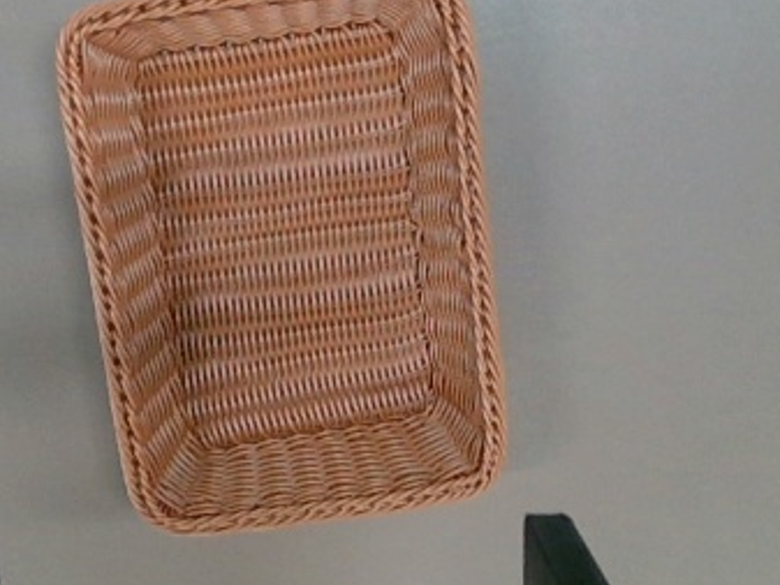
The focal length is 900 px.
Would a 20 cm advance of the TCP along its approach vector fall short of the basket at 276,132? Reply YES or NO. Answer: YES.
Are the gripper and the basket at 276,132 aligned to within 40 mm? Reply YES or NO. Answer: NO.
